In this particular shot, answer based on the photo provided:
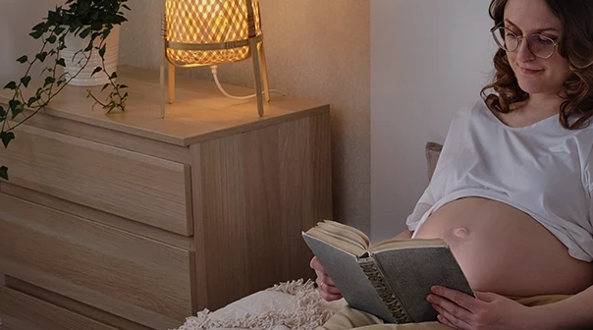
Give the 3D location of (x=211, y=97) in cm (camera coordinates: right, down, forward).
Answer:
(-21, -16, 273)

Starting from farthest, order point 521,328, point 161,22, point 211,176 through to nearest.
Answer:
point 161,22, point 211,176, point 521,328

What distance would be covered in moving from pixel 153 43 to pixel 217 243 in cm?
83

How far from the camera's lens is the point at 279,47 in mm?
2803

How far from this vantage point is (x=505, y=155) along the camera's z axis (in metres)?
2.05

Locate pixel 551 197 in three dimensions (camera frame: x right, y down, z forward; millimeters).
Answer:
(458, 59, 1937)

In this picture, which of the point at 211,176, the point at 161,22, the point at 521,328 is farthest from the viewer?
the point at 161,22

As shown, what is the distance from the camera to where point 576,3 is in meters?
1.96

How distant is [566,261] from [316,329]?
46cm

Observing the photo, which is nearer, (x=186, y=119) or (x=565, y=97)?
(x=565, y=97)

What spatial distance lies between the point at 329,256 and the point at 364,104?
865mm

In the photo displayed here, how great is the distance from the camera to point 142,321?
8.48 ft

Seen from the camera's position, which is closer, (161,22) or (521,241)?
(521,241)

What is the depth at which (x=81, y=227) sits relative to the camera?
2671mm

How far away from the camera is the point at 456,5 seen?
2.33 metres

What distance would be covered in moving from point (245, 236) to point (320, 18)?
58cm

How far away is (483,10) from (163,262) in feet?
2.97

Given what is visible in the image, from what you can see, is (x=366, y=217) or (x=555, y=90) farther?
(x=366, y=217)

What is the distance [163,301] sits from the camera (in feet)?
8.25

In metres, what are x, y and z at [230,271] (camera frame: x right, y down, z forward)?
(-0.15, 0.25, 2.51)

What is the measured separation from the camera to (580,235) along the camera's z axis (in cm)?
191

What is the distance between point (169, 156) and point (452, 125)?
2.10 feet

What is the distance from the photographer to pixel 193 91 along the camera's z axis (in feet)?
9.18
